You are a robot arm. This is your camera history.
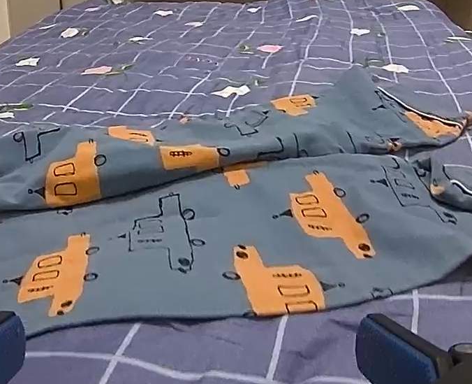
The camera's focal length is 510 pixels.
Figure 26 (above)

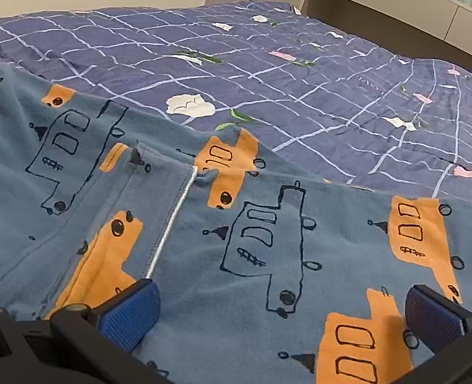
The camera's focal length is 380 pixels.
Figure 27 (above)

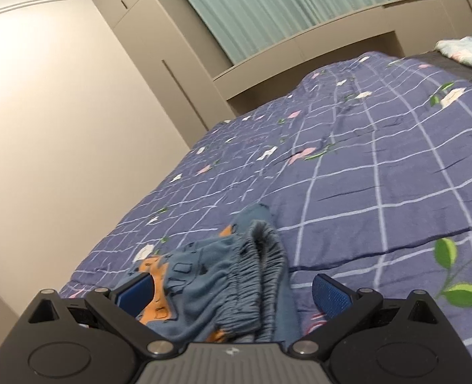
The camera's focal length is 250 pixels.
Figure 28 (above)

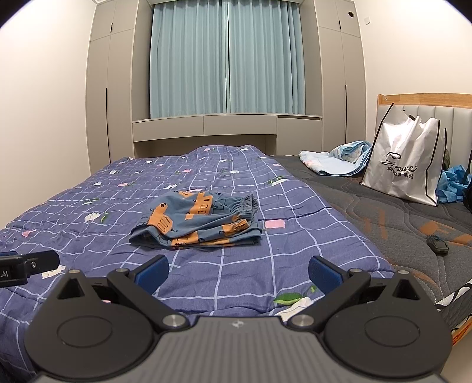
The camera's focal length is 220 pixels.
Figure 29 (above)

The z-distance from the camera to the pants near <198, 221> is 14.2 inches.
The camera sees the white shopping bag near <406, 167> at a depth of 22.7 inches.
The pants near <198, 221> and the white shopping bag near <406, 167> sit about 27.4 inches from each other.
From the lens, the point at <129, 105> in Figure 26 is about 23.5 inches away.
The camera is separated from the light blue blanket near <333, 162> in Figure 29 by 42.6 inches.
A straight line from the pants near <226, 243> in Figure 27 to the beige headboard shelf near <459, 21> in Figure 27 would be 68.8 inches long.
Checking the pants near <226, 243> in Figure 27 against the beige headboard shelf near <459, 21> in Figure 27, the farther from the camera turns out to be the beige headboard shelf.
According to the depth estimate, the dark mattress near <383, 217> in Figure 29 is 18.8 inches from the camera.
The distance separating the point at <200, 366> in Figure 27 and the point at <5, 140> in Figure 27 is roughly 7.0 inches.
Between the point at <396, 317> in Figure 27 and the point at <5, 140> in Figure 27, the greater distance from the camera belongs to the point at <5, 140> in Figure 27.
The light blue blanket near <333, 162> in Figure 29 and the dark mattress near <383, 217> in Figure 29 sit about 26.5 inches from each other.
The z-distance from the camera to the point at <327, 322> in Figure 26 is 9.9 inches.
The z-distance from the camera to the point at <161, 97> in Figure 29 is 85.2 inches.
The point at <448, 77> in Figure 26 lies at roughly 26.3 inches from the camera.
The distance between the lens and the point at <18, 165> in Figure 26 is 16.3 inches.
